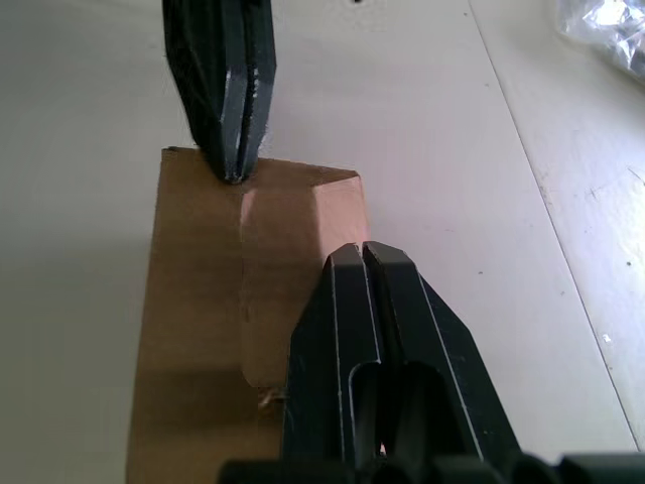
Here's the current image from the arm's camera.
In camera coordinates, point (235, 50) has a depth of 105 millimetres.
Measured from the camera, point (218, 133) is 102 millimetres away.
How much farther point (242, 24) is than point (358, 304) from the camera: 39 millimetres.
The depth of point (231, 75) is 103 millimetres.
The distance separating point (218, 133) and point (212, 101) is roughly 9 millimetres.
Point (212, 101) sits 103 millimetres from the camera.
The distance from the camera to point (195, 288) is 96 millimetres.
